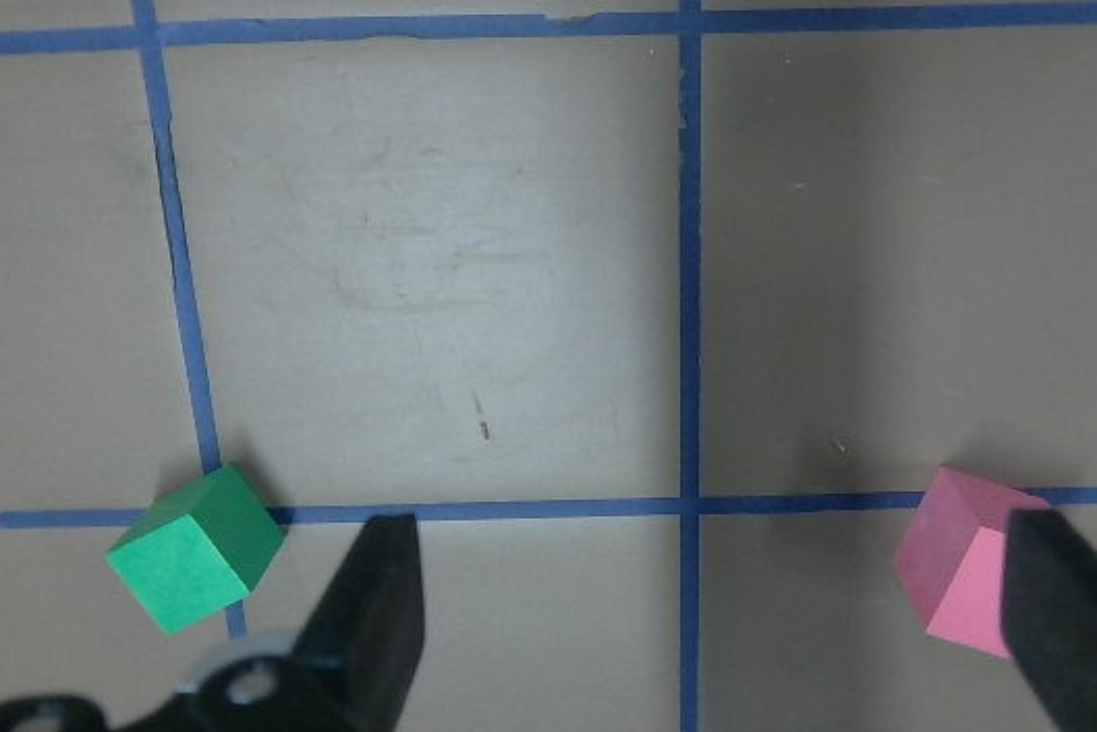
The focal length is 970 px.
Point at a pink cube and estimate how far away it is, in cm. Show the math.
Location: (952, 546)
Opposite edges: (941, 638), (991, 482)
Size in pixels = √((991 − 941)² + (638 − 482)²) = 164 px
Actual size ≈ 8.1 cm
Distance = focal length × actual size ÷ size in pixels = 970 × 8.1 ÷ 164 = 47.9 cm
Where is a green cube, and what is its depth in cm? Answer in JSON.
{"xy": [202, 546], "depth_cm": 44.3}
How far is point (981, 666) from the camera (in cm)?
52.1
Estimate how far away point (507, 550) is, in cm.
49.7
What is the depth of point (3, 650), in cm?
51.0
